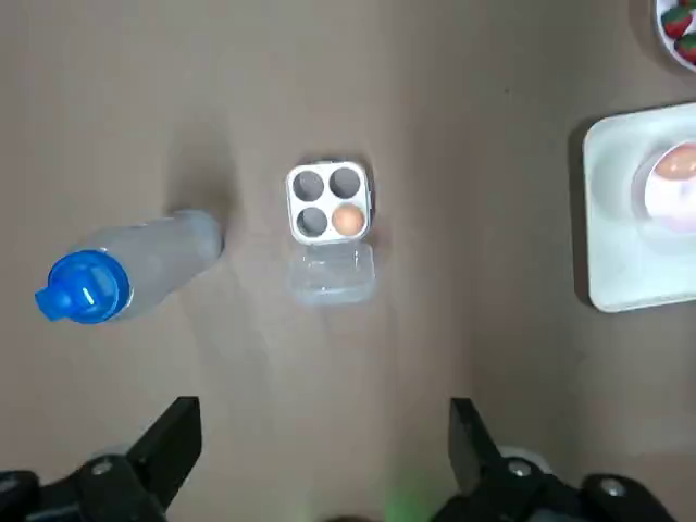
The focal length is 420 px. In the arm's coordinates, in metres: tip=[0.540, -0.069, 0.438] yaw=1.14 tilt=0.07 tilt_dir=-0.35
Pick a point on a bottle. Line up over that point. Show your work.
Bottle: pixel (119, 273)
Going straight down, the gripper lands at: (346, 243)
Offset right in the picture ≈ -0.192 m
Offset up in the picture ≈ 0.004 m
Picture right, in the arm's axes = (cos(yaw), sin(yaw)) = (cos(1.14), sin(1.14)) = (0.418, 0.909)
Picture up, in the arm's axes = (-sin(yaw), cos(yaw)) = (-0.909, 0.418)
Move = offset right * picture right + offset up * picture up = -0.192 * (0.418, 0.909) + 0.004 * (-0.909, 0.418) = (-0.084, -0.173) m
Goal = tip + move = (0.540, -0.069) + (-0.084, -0.173) = (0.456, -0.242) m
Length of the move = sqrt((-0.084)^2 + (-0.173)^2) = 0.192 m
Already lined up (within 0.02 m)? 0.192 >= 0.02, so no
